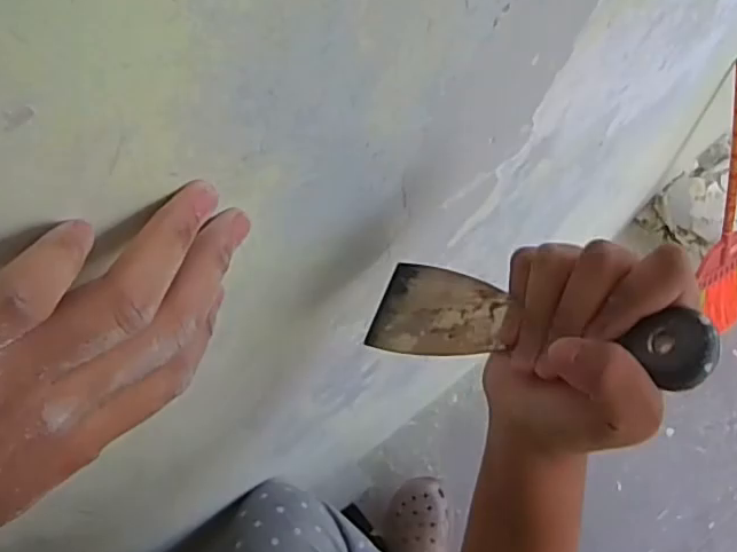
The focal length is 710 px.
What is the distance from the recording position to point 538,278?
0.968 feet

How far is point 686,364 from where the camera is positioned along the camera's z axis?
0.254 metres

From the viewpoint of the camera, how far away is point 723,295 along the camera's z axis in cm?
117.4

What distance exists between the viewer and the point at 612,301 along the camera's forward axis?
10.75 inches

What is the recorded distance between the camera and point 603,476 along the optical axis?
1172 millimetres

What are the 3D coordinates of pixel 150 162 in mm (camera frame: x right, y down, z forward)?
(-62, -32, 192)

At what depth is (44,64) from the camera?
5.31 inches

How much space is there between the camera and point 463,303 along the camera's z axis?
1.166ft

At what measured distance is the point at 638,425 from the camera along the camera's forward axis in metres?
0.259

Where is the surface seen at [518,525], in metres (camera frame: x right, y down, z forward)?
(0.072, 0.121, 0.321)

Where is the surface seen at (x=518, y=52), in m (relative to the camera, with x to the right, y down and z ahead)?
(0.070, -0.102, 0.310)

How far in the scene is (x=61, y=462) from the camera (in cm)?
19.6
